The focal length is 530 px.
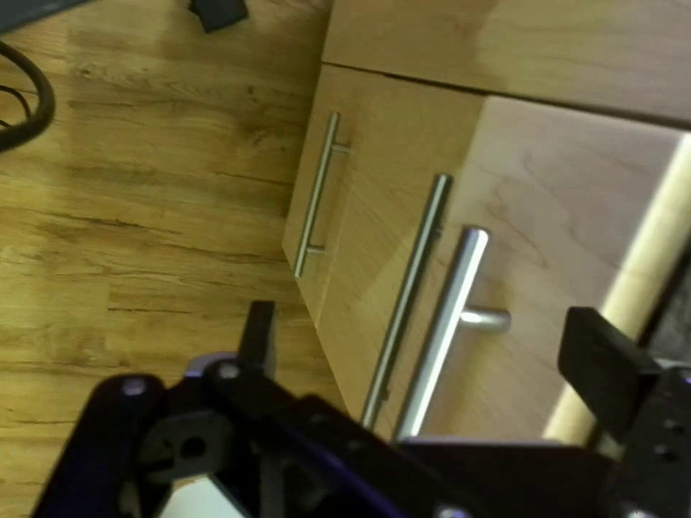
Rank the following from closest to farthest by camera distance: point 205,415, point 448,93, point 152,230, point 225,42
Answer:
point 205,415 → point 448,93 → point 225,42 → point 152,230

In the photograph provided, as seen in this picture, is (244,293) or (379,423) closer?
(379,423)

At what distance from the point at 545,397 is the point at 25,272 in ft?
3.005

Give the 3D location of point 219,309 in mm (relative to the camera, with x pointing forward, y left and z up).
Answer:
(1018, 244, -97)

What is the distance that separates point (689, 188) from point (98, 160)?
0.851 m

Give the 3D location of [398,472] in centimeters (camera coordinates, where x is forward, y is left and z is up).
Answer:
(7.8, -0.8, -3.1)

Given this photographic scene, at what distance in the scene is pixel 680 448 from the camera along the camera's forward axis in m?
0.088

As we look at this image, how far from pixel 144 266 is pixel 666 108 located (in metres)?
0.882

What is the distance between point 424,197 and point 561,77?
15.7 centimetres

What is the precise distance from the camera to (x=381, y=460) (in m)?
0.082

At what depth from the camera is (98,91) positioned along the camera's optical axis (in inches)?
32.15

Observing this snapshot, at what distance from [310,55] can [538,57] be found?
0.623 meters

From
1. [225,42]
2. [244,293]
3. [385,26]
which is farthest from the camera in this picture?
[244,293]

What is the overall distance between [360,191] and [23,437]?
2.965ft

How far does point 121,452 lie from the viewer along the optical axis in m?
0.089

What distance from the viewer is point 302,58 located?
0.870 metres

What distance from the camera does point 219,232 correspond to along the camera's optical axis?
956mm

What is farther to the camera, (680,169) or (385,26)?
(385,26)

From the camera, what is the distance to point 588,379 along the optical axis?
0.149 meters

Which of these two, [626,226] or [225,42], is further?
[225,42]

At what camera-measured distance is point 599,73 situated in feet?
0.865

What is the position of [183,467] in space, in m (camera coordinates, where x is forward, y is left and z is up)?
(0.112, 0.035, -0.045)

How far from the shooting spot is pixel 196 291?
3.253 ft
